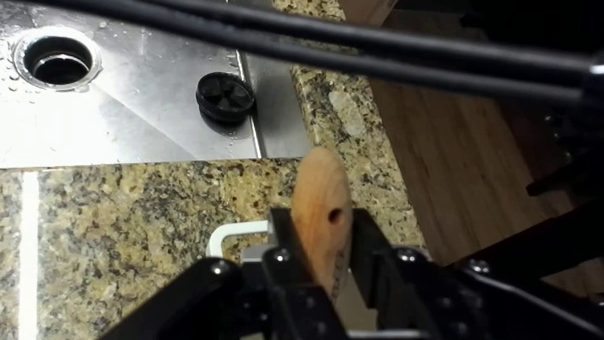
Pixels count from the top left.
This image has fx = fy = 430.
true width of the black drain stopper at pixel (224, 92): 0.085 meters
